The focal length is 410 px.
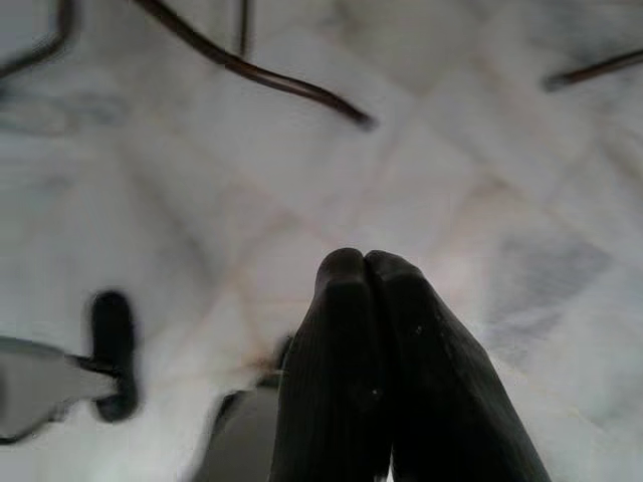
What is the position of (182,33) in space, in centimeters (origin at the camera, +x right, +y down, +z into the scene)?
(-16.8, -24.7, 48.3)

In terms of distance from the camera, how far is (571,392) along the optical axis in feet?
2.104

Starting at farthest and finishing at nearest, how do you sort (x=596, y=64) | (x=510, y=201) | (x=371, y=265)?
1. (x=596, y=64)
2. (x=510, y=201)
3. (x=371, y=265)

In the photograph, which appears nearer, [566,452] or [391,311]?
[391,311]

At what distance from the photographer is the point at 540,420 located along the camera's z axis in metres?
0.635

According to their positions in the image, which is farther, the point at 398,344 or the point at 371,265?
the point at 371,265

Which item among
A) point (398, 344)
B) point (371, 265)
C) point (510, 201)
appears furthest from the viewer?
point (510, 201)

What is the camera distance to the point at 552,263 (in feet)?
2.193

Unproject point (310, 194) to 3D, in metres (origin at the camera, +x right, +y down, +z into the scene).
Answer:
(-0.018, -0.073, 0.661)

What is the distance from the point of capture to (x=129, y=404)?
615 millimetres

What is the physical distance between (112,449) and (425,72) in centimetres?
84.7

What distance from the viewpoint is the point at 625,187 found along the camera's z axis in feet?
2.447

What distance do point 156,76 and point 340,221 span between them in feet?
1.537

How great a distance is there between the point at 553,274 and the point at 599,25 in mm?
577

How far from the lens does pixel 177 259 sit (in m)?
0.646

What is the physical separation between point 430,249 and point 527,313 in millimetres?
189

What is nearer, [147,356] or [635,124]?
[147,356]

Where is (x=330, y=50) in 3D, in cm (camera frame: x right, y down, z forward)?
(1.6, -36.2, 77.3)

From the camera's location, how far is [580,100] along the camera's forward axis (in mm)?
817

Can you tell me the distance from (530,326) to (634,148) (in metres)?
0.445

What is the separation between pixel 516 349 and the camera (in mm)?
646

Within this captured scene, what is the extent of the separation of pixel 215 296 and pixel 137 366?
0.159m

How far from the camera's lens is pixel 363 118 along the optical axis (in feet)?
2.201
